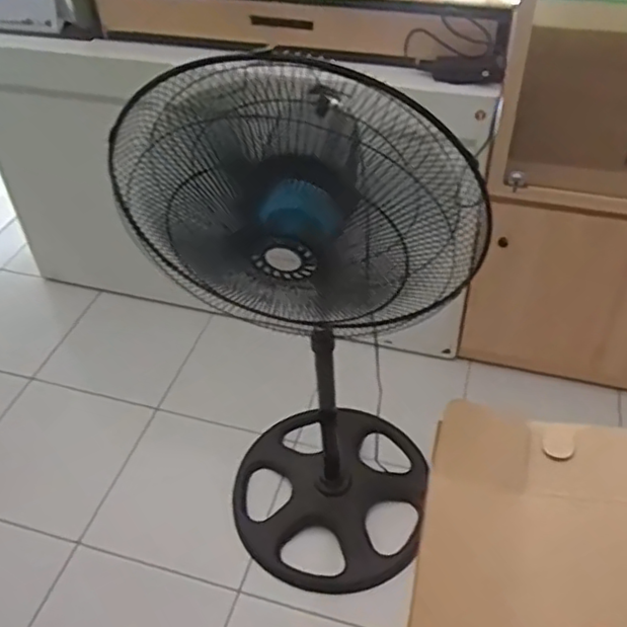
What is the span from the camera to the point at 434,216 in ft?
2.972

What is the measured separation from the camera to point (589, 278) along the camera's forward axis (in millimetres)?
1557

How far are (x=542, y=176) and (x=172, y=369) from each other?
115.9 cm

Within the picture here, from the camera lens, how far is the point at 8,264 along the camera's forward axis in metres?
2.336

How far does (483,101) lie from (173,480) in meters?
1.290

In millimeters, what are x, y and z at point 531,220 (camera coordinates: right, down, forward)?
(498, -213, 1501)

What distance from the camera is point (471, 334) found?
1.816 metres

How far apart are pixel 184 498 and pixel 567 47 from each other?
149.0 centimetres

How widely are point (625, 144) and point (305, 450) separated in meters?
1.063

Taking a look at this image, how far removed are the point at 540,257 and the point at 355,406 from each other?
0.597 m

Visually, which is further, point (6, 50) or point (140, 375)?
point (140, 375)

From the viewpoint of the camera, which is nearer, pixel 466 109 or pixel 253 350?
pixel 466 109

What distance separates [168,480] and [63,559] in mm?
382

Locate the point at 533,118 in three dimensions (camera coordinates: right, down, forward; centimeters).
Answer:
(48.6, -43.2, 144.3)

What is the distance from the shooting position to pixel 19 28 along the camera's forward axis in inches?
69.50

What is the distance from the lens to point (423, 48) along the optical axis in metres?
1.459

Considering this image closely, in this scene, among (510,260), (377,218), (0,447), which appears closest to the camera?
(377,218)

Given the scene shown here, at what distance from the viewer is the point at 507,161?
147.9 cm

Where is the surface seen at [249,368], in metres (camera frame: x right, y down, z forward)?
(-0.187, 0.160, 1.941)

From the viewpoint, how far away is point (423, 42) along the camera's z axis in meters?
1.446

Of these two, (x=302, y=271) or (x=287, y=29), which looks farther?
(x=287, y=29)

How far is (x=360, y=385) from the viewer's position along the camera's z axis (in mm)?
1713

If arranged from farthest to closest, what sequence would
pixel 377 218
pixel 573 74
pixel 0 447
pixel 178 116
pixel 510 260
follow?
1. pixel 0 447
2. pixel 510 260
3. pixel 573 74
4. pixel 377 218
5. pixel 178 116
